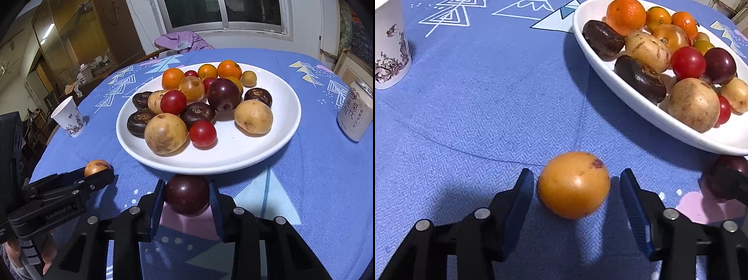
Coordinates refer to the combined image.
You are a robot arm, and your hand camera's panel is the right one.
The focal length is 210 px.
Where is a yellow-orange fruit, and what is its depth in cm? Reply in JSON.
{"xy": [574, 185], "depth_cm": 10.1}
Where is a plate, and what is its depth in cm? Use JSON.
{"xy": [682, 133], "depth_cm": 12.1}
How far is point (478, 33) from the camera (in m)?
0.199
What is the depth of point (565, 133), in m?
0.149
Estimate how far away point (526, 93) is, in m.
0.163
